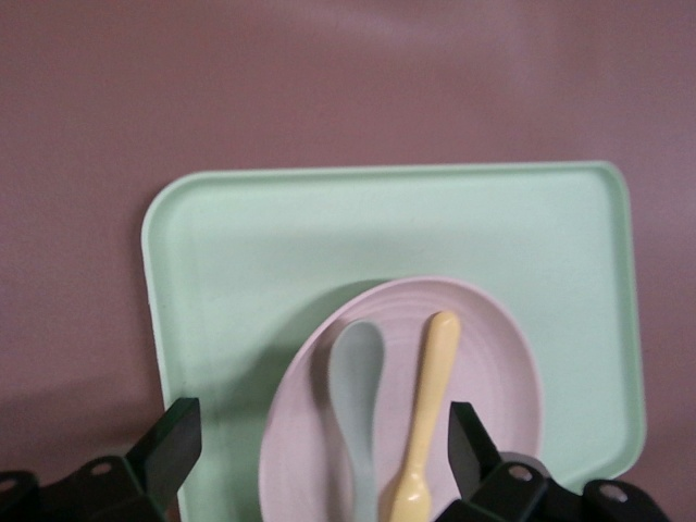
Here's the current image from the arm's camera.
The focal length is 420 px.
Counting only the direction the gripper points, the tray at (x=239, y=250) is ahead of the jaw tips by 0.065 meters.
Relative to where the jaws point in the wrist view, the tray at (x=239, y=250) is 0.065 meters up.
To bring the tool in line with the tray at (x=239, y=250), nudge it left.
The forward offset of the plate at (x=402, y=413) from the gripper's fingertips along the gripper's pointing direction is 0.089 meters.
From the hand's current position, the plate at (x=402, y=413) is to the right.
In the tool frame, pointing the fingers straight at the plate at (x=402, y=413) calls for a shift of 0.041 meters right and 0.036 meters down.
